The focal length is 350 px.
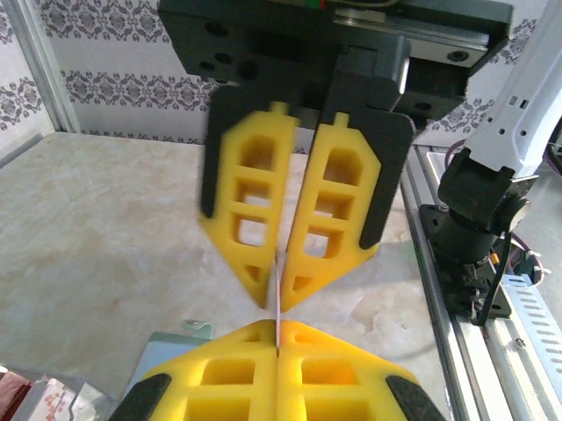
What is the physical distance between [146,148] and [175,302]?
15.23 inches

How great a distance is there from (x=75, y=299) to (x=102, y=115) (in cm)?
51.9

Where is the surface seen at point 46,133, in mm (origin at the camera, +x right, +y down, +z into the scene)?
(-501, -174, 748)

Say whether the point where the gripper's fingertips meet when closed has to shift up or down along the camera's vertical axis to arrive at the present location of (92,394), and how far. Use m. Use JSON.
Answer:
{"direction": "down", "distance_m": 0.123}

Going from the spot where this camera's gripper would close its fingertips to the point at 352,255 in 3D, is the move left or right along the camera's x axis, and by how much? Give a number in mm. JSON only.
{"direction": "right", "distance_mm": 22}

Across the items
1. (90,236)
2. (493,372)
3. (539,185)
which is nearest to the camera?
(493,372)

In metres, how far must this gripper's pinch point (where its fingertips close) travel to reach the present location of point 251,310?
0.31

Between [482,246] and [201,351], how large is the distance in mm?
433

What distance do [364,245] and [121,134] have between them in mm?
815

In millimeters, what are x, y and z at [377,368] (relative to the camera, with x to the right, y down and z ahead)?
(20, 30, 66)

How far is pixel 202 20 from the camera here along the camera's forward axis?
3.64 inches

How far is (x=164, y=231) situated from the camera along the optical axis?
1.611ft

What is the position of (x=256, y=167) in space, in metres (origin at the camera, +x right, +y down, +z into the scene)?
(-0.006, -0.015, 0.112)

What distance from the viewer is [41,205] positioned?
530mm

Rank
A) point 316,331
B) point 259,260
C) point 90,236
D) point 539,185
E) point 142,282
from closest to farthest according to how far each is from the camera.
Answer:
point 316,331
point 259,260
point 142,282
point 90,236
point 539,185

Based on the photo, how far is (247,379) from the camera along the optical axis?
7.2 centimetres

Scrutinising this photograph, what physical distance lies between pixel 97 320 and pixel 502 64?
2.393 feet

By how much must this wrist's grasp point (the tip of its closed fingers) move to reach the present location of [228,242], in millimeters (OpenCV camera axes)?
(-15, -25, 12)

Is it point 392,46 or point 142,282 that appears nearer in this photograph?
point 392,46

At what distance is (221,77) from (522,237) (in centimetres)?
54.3

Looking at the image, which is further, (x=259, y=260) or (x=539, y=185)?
(x=539, y=185)

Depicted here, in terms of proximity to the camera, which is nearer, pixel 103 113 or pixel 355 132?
pixel 355 132

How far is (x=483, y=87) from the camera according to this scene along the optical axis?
0.62 meters

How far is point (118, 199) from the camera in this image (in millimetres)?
547

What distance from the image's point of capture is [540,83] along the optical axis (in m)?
0.31

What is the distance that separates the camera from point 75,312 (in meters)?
0.38

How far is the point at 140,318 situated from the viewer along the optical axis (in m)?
0.38
